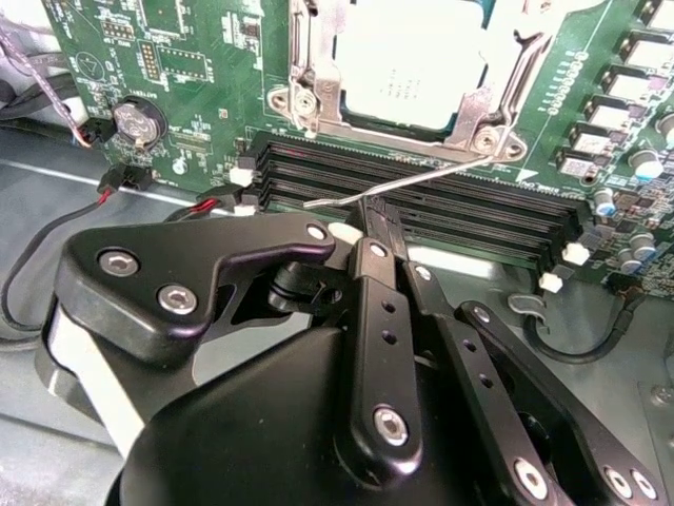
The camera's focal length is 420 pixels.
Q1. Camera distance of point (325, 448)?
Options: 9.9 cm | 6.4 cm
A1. 6.4 cm

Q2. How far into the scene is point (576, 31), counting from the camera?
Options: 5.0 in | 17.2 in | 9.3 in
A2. 5.0 in

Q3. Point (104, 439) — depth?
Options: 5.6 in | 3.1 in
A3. 5.6 in

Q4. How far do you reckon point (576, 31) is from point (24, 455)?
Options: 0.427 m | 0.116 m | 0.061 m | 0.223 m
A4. 0.223 m

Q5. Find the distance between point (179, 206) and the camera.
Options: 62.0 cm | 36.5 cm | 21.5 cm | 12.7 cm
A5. 21.5 cm

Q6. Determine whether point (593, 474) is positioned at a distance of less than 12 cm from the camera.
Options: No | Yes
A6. Yes

